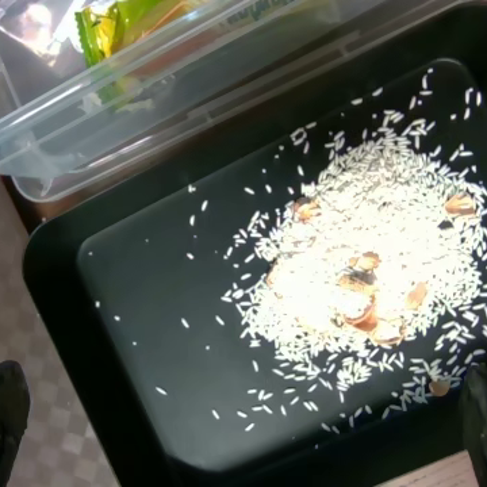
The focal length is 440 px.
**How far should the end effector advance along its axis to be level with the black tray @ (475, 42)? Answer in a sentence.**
Moving straight along its axis, the tool tip reaches the level of the black tray after 0.166 m.

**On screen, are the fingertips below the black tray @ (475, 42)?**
Yes.

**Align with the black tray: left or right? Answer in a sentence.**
In the photo, the black tray is found to the right of the gripper.

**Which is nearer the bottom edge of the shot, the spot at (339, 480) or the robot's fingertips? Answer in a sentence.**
The spot at (339, 480) is nearer the bottom of the shot than the robot's fingertips.

